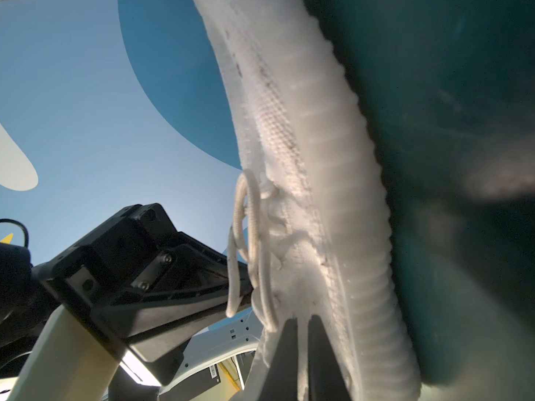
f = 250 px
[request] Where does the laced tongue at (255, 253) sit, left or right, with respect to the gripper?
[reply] I'd say left.
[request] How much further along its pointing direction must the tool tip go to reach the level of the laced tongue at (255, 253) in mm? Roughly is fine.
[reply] 31 mm ahead.
